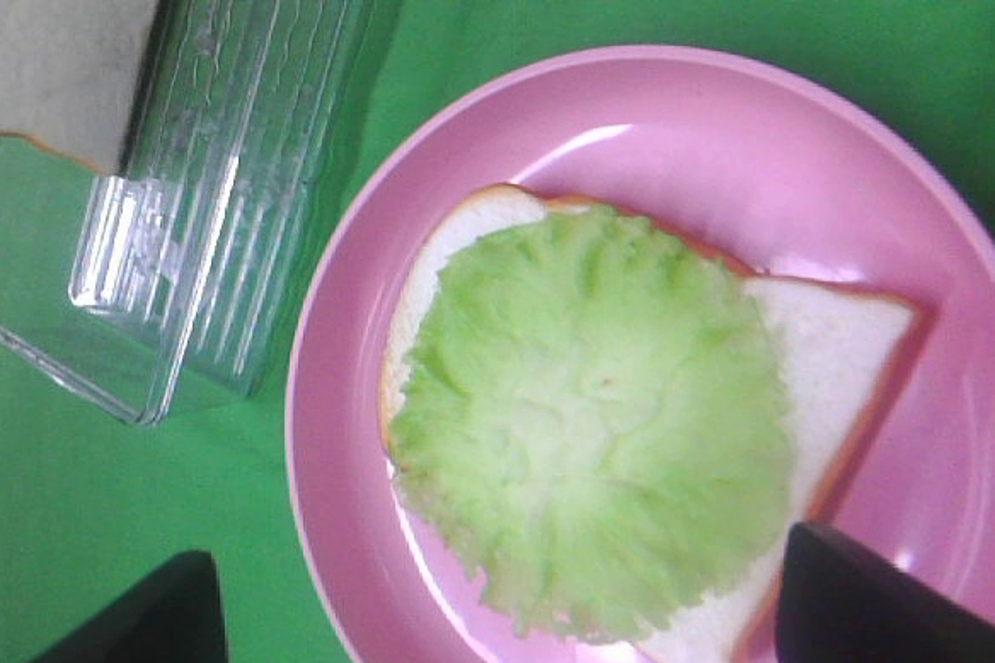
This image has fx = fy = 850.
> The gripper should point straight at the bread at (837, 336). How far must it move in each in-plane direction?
Correction is 3.2 inches to the right and 0.4 inches up.
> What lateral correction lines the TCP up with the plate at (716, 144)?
Something like 2.5 inches to the right.
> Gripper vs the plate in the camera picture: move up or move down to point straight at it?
Go up to aim at the plate.
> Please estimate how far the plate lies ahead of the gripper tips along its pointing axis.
5.1 inches forward.
